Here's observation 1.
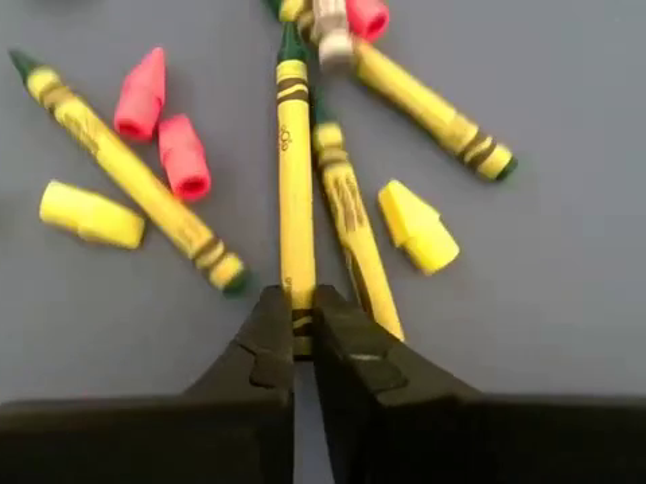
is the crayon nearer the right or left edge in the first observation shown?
left
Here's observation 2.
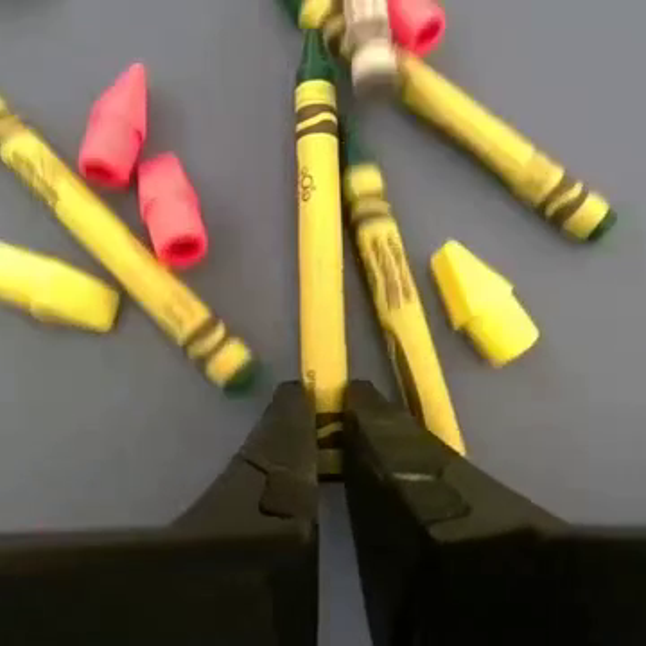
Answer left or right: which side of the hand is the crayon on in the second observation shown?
left
